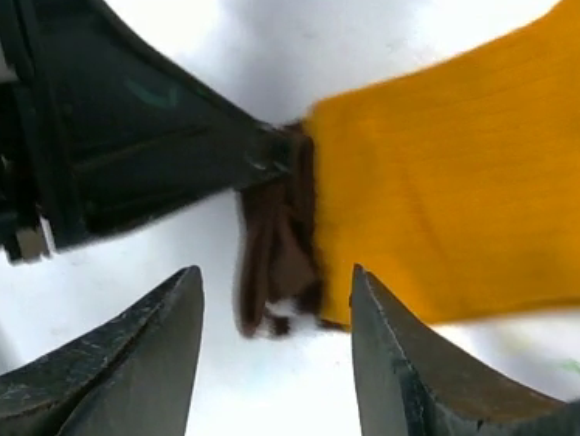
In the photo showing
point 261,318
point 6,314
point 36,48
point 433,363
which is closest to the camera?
point 433,363

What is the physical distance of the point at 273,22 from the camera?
0.776ft

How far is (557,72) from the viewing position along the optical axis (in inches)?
6.65

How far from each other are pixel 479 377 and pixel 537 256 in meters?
0.099

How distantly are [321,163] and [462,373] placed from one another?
5.33 inches

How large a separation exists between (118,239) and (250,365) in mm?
93

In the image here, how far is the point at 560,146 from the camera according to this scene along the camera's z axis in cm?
17.0

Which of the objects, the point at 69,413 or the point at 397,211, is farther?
the point at 397,211

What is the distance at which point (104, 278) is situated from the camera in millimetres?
298

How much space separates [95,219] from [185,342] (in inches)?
2.66

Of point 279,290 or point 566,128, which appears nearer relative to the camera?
point 566,128

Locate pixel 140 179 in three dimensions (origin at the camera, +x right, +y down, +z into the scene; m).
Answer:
(-0.046, -0.012, 0.187)

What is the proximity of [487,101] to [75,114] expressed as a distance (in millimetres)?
121

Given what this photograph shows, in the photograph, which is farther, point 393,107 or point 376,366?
point 393,107

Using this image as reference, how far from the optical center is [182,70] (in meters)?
0.184

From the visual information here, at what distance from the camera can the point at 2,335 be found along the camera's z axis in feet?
1.153

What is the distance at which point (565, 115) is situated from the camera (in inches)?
6.64

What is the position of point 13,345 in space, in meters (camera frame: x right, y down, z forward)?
(-0.156, 0.072, 0.345)

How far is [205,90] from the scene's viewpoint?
7.54 inches

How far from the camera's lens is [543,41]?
0.564ft

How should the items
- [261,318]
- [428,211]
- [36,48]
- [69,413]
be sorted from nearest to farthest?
[69,413]
[36,48]
[428,211]
[261,318]

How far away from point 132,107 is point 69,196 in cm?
3.2

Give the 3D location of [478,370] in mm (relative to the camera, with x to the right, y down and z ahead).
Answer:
(28, 22, 89)
